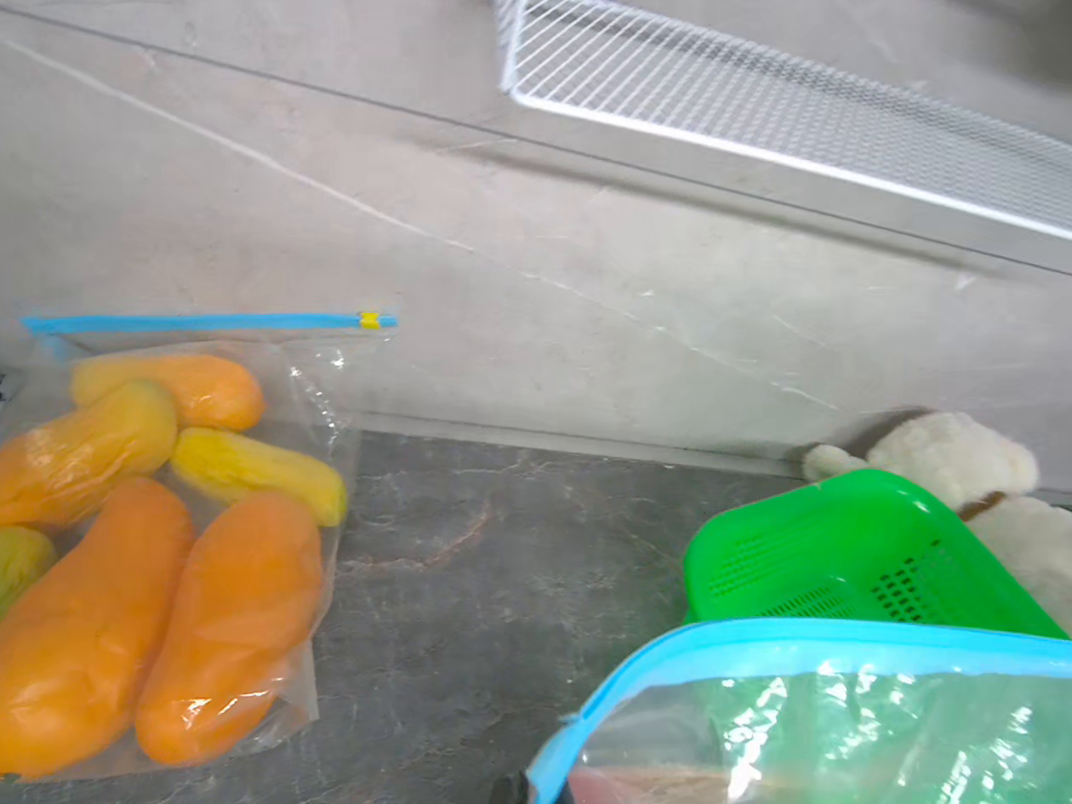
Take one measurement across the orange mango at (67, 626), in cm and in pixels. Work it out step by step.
Real span ~ 7.3 cm
Edge pixels: (12, 605), (151, 658)
Span in pixels = sqrt((151 - 12)**2 + (658 - 605)**2) = 149 px
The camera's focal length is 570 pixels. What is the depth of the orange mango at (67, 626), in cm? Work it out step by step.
Distance from the camera = focal length * real span / span in pixels = 570 * 7.3 / 149 = 27.9 cm
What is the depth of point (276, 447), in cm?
40.4
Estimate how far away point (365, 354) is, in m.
0.456
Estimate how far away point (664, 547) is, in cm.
48.2
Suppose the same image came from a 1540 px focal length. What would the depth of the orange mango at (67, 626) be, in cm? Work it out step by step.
Distance from the camera = focal length * real span / span in pixels = 1540 * 7.3 / 149 = 75.4 cm
